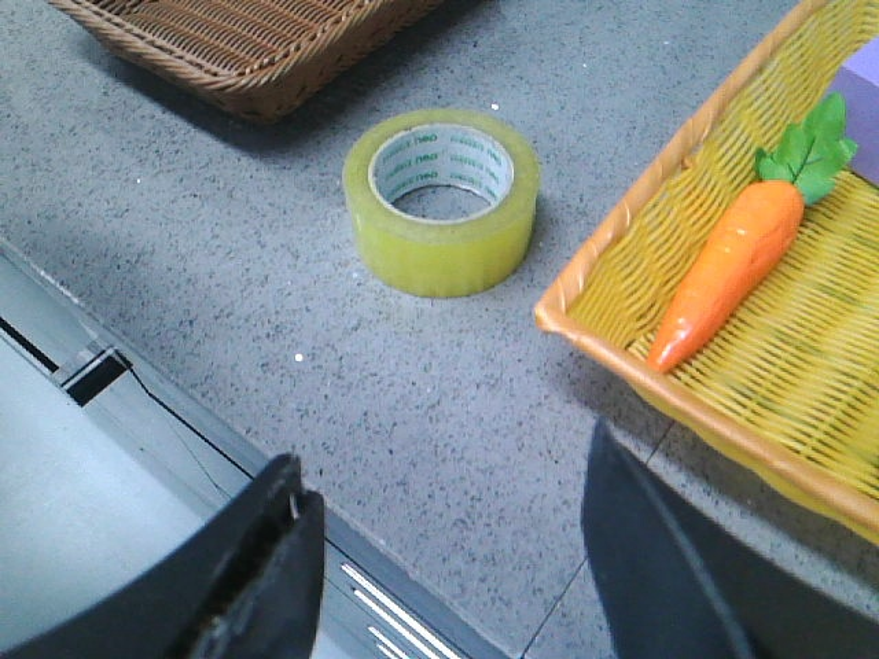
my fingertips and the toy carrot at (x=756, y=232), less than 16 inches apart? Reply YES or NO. YES.
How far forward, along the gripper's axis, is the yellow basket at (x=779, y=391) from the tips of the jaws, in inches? Around 8 inches.
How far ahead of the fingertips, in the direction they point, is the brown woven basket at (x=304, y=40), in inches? Around 14 inches.
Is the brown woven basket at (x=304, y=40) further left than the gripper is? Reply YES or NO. YES.
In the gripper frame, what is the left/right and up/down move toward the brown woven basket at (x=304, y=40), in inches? 3 inches to the left and 3 inches up.
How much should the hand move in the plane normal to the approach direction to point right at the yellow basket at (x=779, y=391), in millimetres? 168 millimetres to the right and 86 millimetres down.
